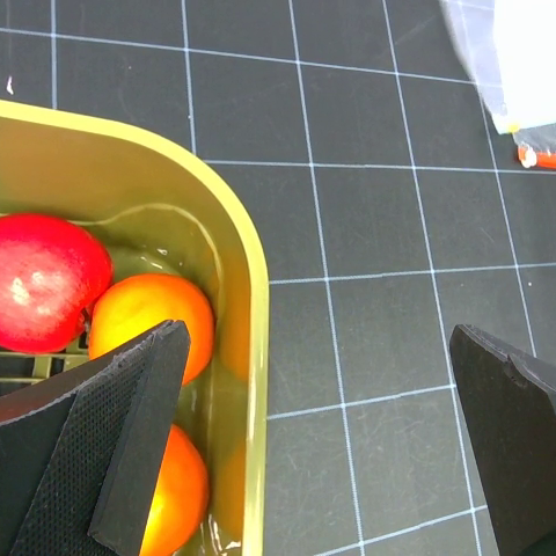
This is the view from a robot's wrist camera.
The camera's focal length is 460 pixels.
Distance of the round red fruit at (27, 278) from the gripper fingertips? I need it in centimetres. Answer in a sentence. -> The round red fruit at (27, 278) sits 17.7 centimetres from the gripper's fingertips.
